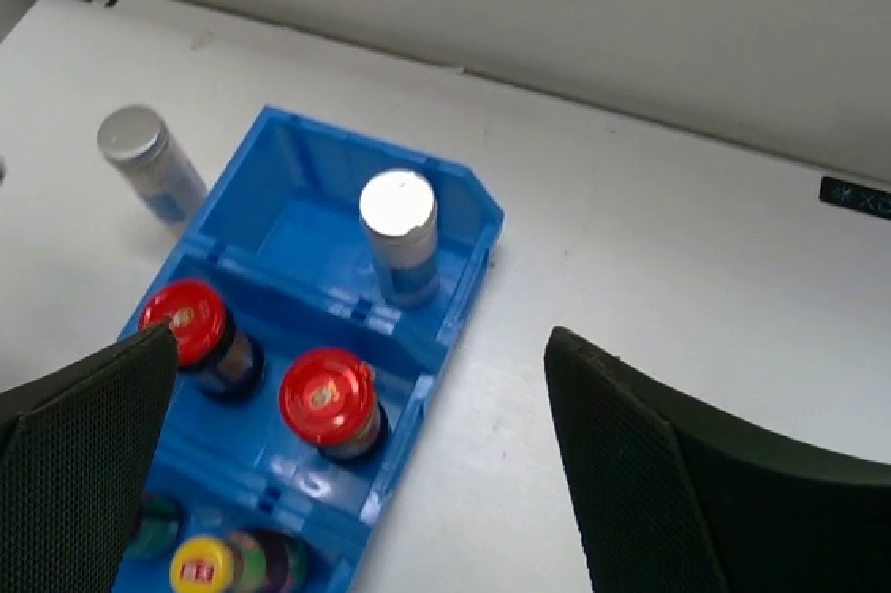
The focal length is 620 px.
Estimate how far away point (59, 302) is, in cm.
63.5
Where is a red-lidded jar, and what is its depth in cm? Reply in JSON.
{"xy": [329, 405], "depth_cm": 42.0}
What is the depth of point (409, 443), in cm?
50.2
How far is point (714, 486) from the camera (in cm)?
7.3
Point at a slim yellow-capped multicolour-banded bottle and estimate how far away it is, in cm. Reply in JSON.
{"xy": [246, 566], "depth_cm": 36.2}
